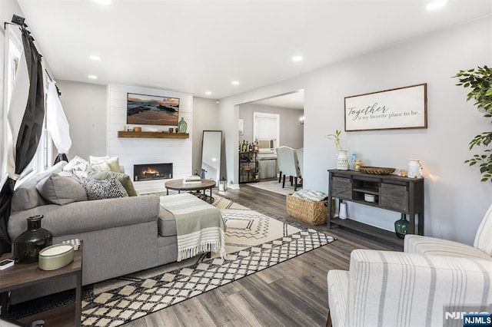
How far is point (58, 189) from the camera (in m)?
1.851
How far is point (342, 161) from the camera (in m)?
3.461
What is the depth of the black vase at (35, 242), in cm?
140.6
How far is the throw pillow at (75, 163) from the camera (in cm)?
343.9
